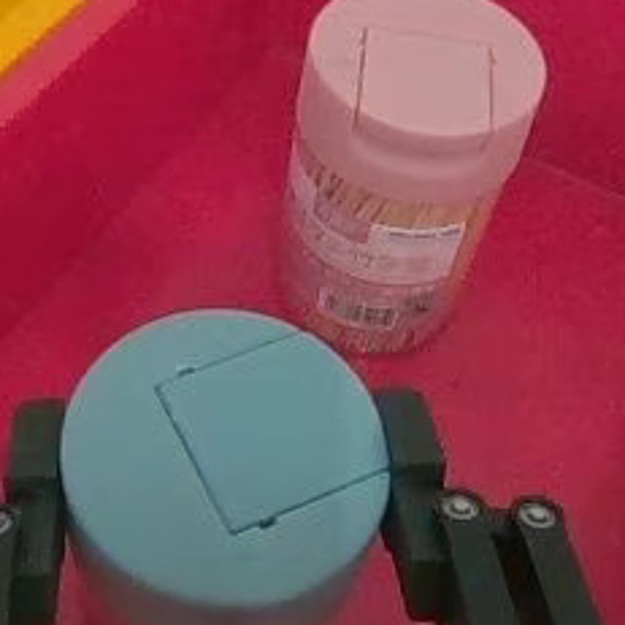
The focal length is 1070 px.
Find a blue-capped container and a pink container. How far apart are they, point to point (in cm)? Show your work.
Blue-capped container: at (215, 418), depth ~ 15.7 cm
Pink container: at (404, 160), depth ~ 21.3 cm
Gap across the image ~ 5.7 cm
Depth gap = 21.3 - 15.7 = 5.6 cm
Straight-line distance = sqrt(gap across the image**2 + depth gap**2) = sqrt(5.7**2 + 5.6**2) = 8.0 cm
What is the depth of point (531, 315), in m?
0.28
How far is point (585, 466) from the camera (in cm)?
24.8
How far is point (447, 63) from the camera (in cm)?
21.8
